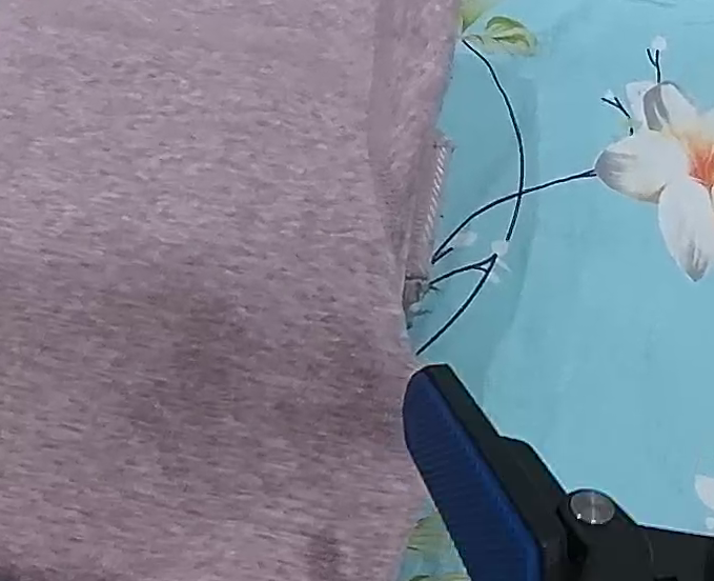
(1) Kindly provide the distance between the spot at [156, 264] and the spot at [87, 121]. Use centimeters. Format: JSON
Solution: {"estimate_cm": 7.1}
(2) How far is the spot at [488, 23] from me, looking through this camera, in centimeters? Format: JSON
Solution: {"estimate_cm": 29.2}
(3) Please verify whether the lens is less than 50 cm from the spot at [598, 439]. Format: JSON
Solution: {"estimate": true}
